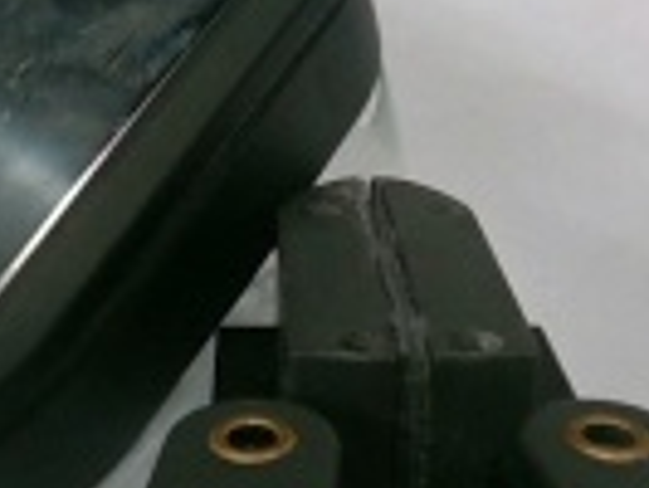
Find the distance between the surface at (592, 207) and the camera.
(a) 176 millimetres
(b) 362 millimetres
(a)
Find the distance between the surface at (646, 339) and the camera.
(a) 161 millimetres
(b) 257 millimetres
(a)
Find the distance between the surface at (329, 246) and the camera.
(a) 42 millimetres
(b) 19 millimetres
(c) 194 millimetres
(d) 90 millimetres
(d)
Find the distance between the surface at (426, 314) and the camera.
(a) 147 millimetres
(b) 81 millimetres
(b)
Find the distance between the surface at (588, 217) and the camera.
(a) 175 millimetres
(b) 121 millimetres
(a)
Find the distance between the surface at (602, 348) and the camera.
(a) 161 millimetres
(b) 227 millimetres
(a)
